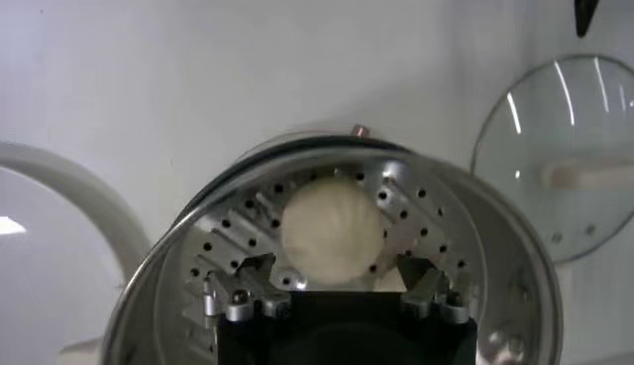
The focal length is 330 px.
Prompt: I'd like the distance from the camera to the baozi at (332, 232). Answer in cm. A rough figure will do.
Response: 21 cm

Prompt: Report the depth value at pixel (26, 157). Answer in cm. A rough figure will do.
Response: 34 cm

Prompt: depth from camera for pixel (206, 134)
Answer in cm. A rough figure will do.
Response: 36 cm

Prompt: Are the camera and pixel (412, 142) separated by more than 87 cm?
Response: No

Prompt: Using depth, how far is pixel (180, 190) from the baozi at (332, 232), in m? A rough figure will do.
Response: 0.23 m

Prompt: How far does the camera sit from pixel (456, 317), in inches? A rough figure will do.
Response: 6 in

